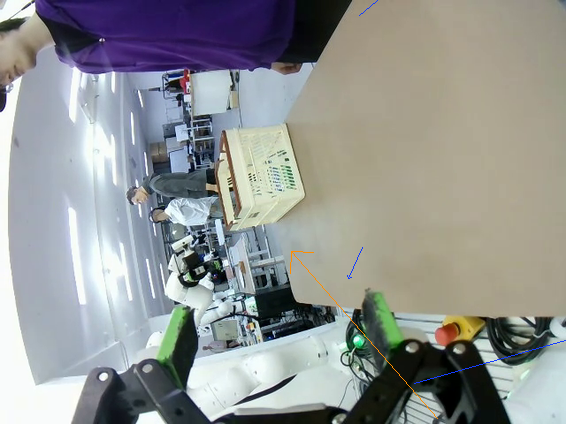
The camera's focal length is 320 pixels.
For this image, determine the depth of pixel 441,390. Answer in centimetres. Estimated at 9.1 centimeters.
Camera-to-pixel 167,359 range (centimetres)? 10.5 centimeters from the camera.
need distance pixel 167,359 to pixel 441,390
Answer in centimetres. Roughly 9.8 centimeters.
